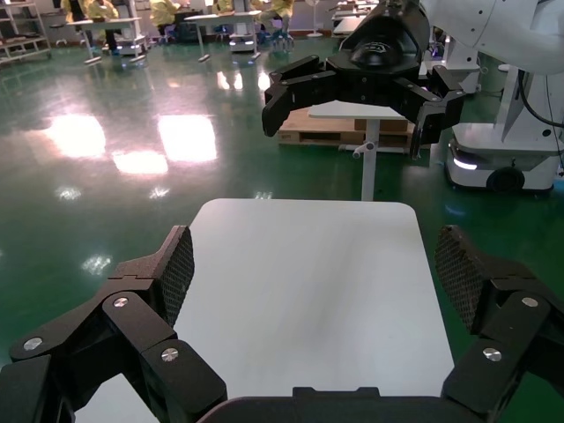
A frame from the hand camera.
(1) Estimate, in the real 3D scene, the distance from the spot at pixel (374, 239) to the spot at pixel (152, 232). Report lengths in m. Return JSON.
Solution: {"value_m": 1.513}
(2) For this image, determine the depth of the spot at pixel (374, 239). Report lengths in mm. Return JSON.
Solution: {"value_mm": 870}
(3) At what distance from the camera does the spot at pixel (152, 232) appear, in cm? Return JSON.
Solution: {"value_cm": 207.6}
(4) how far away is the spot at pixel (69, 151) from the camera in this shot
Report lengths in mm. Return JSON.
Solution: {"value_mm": 2877}
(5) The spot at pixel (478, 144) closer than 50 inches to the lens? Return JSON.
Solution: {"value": false}
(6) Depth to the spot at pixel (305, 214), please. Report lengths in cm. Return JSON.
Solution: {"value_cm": 94.3}
